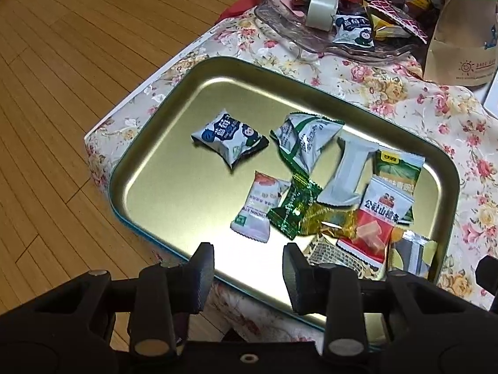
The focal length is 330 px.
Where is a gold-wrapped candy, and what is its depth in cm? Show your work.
Pixel: (339, 223)
Edges: (303, 218), (356, 223)
Size in the image = sqrt((356 - 303)^2 + (223 - 218)^2) = 53 px
Real size ≈ 4.9 cm
Depth = focal length * real size / size in the image = 330 * 4.9 / 53 = 30.5 cm
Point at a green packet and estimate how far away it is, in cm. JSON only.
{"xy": [287, 217], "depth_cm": 28.6}
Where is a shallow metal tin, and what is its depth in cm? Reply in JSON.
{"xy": [172, 187], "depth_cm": 30.6}
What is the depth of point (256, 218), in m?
0.286
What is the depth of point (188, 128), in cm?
33.4
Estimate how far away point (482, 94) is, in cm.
34.6
